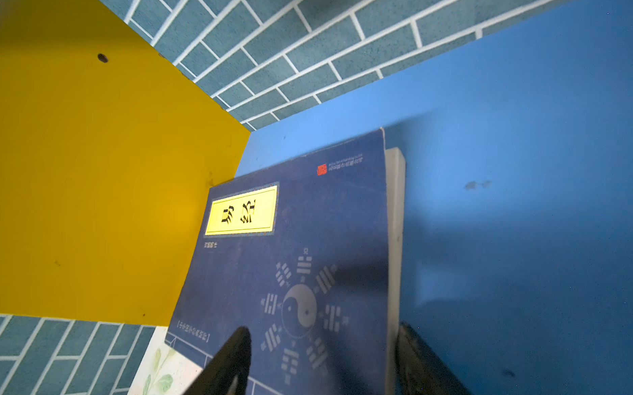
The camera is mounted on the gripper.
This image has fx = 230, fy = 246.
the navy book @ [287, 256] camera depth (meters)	0.135
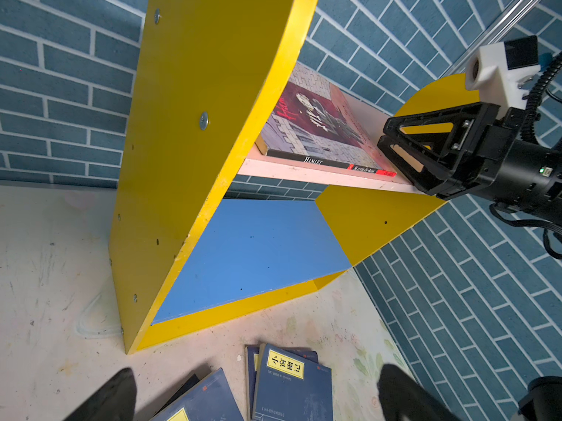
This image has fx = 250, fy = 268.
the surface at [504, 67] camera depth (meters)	0.253
